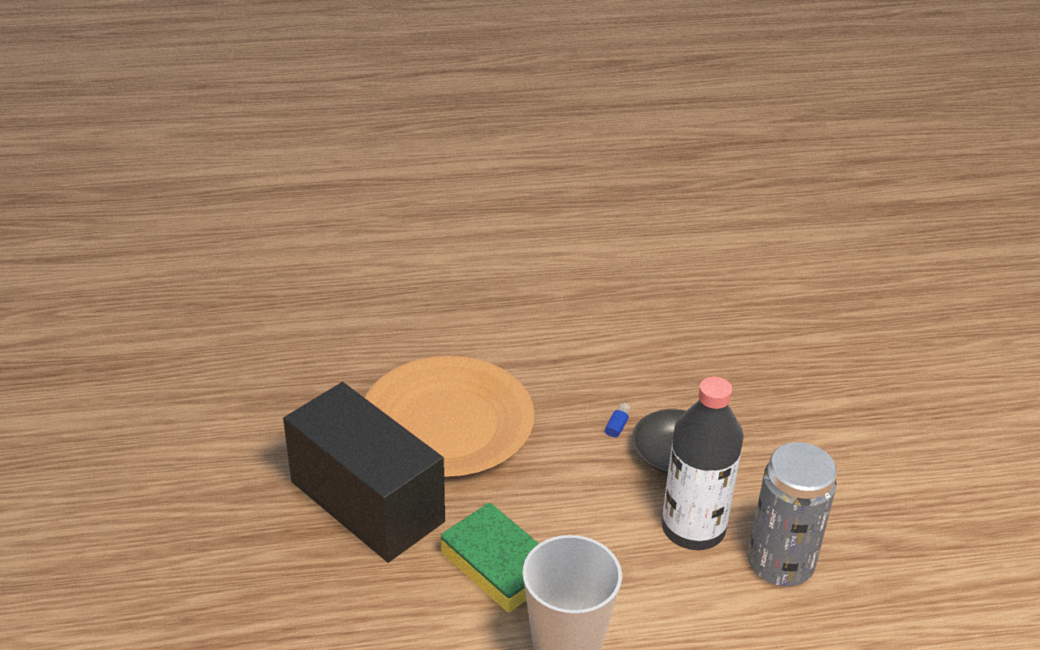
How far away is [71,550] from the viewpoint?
1301 mm

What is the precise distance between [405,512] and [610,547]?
213mm

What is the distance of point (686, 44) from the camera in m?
2.158

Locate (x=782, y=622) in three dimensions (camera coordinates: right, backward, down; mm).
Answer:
(253, -1252, 286)

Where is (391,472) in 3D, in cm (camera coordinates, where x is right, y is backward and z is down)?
(-12.5, -126.1, 14.3)

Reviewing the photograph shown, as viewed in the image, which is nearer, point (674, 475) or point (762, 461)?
point (674, 475)

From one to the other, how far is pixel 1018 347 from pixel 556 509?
62.8 centimetres

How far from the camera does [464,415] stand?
1.457 m

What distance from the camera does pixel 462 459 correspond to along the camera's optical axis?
1400 millimetres

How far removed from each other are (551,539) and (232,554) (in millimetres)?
341

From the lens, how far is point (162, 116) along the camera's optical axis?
6.378 ft

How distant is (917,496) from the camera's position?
4.540ft

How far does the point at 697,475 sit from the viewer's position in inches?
49.30

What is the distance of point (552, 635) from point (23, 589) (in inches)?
20.55

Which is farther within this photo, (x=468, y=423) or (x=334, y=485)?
(x=468, y=423)

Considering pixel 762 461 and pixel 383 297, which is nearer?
pixel 762 461

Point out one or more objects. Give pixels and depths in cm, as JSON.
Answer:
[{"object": "plug", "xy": [617, 421], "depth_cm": 144.2}, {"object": "bottle", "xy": [703, 469], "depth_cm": 124.5}]

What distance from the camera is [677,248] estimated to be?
1717 millimetres
